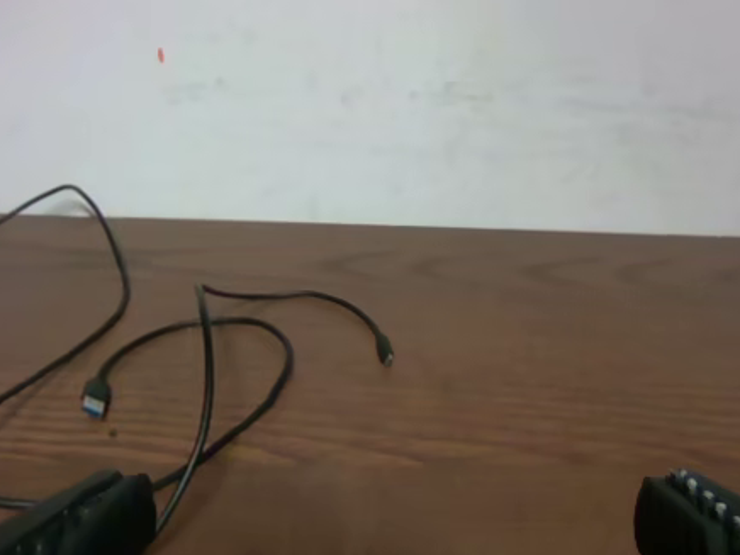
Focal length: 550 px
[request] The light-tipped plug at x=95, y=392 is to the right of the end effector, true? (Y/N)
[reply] N
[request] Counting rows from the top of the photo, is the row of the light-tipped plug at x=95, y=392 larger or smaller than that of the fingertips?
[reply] smaller
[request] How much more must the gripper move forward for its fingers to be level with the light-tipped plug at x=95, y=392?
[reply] 0.215 meters
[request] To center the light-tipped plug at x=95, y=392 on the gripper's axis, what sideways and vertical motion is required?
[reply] 0.192 meters to the left / 0.129 meters down
